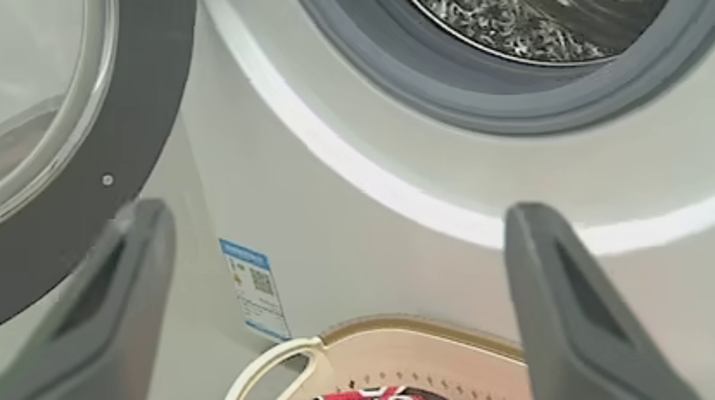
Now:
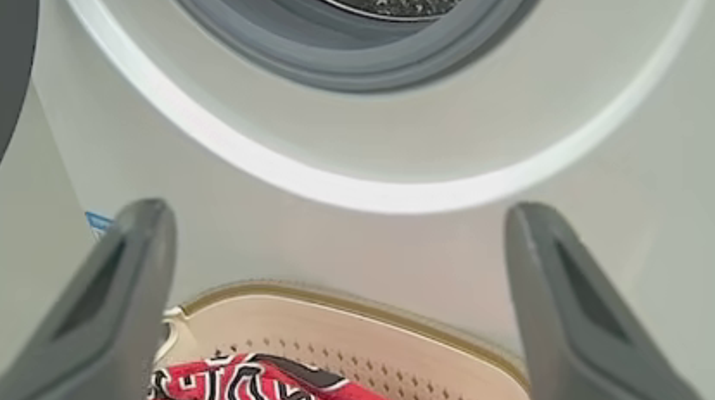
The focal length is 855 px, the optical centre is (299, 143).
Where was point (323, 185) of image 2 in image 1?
[467, 224]
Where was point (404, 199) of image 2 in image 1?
hidden
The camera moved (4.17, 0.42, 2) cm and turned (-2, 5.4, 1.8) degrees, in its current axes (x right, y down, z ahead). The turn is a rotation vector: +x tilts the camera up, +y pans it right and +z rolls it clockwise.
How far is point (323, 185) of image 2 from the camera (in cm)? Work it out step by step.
In image 1: (467, 224)
Lens distortion: small
With the camera's turn undone = (467, 224) rotated by (2, -5.4, -1.8) degrees = (386, 189)
Parallax in x = 386 - 323 = 63 px
Pixels from centre = 386 - 299 = 87 px
Depth = (focal length × move right - pixels from centre × move ahead) / parallax = (855 × 4.17 - 87 × 2) / 63 = (3565.35 - 174) / 63 = 3391.35 / 63 = 53.8 cm
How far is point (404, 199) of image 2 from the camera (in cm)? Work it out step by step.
In image 1: hidden, so can't triangulate
Estimated depth ≈ 50.2 cm
